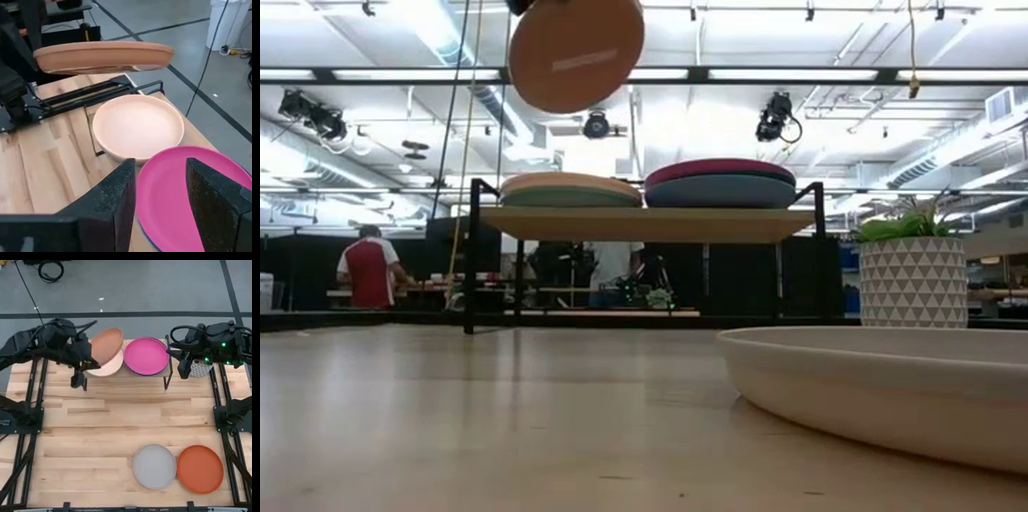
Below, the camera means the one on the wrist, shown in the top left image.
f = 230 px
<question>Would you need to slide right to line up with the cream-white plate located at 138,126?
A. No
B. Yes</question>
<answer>A. No</answer>
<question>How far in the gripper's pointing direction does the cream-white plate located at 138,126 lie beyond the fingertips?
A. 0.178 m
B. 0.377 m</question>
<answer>B. 0.377 m</answer>
